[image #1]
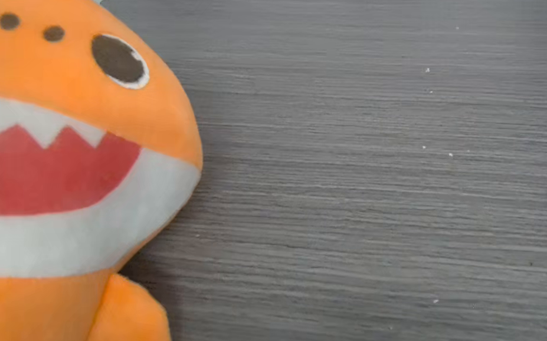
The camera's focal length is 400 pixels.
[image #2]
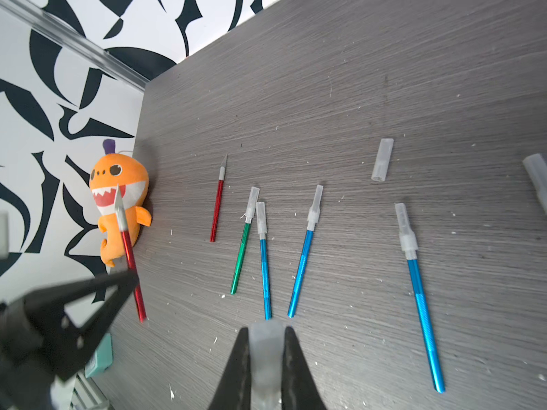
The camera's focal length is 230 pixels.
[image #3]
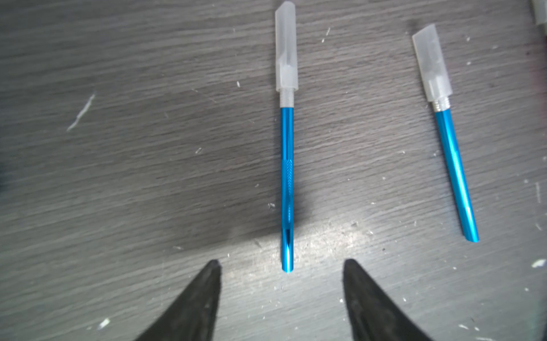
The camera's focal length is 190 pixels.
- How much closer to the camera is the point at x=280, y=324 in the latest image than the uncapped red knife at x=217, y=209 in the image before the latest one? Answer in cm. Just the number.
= 24.7
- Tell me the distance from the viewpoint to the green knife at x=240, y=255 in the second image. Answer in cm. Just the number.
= 32.5
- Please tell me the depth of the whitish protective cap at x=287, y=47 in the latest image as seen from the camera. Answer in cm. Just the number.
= 10.4
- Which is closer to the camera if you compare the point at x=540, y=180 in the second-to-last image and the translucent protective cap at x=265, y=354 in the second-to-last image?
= translucent protective cap at x=265, y=354 in the second-to-last image
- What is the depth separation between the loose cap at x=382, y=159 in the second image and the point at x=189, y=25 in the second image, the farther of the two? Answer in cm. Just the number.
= 26.1
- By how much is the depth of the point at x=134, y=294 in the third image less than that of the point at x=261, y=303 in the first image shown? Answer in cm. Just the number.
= 5.9
